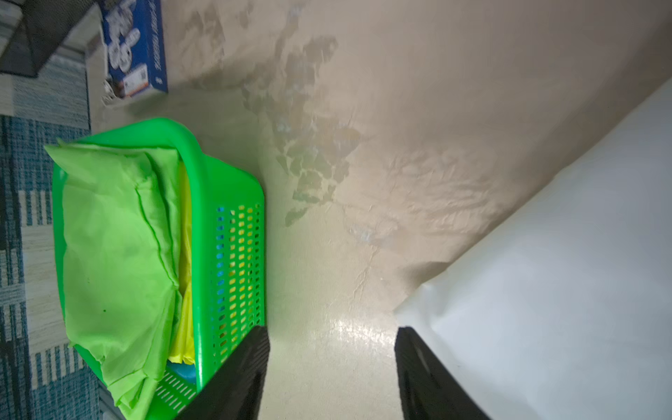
Prompt: How much greater is the camera distance to the point at (284, 176) than to the point at (490, 326), in cm? Use a full sentence.
Response: From the viewpoint, the point at (284, 176) is farther than the point at (490, 326) by approximately 8.8 cm.

Prompt: Depth of the point at (595, 377) from the viewer, in cm? Use a full sentence.
Response: In camera coordinates, the point at (595, 377) has a depth of 13.8 cm.

Prompt: Work out how far the point at (318, 158) is from the camera's viewpoint. Give it in cm. Use a full sentence.
Response: The distance from the camera to the point at (318, 158) is 22.9 cm.

Prompt: Is it the point at (466, 118) or the point at (377, 183) that's closer to the camera? Use a full sentence.
Response: Of the point at (466, 118) and the point at (377, 183), the one in front from the camera's view is the point at (466, 118).

